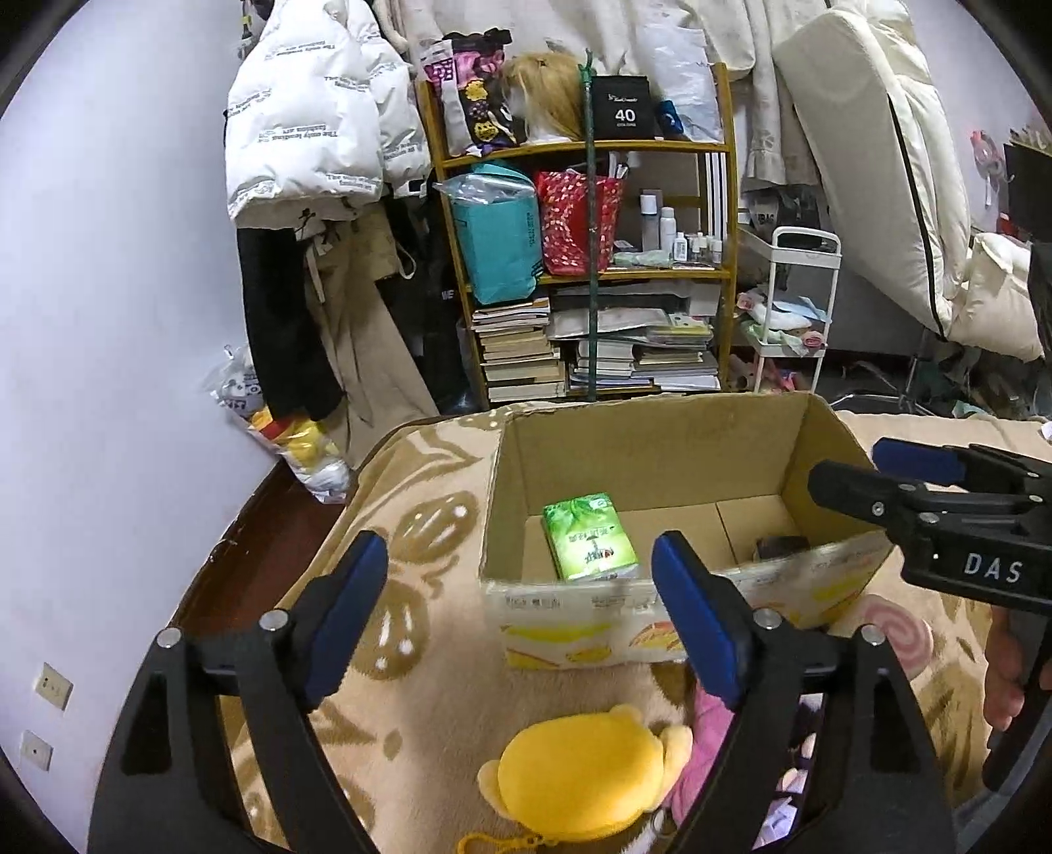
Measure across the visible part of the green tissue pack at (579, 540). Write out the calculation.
True size ≈ 5.5 cm
Edge pixels: (549, 549), (623, 527)
Apparent size = √((623 - 549)² + (549 - 527)²) = 77 px
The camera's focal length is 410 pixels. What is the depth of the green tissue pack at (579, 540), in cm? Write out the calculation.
Depth = focal length × true size / apparent size = 410 × 5.5 / 77 = 29.3 cm
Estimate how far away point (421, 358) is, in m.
1.05
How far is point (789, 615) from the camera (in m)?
0.19
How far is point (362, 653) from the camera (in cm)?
26.4
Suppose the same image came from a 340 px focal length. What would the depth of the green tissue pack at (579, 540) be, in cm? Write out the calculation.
Depth = focal length × true size / apparent size = 340 × 5.5 / 77 = 24.3 cm
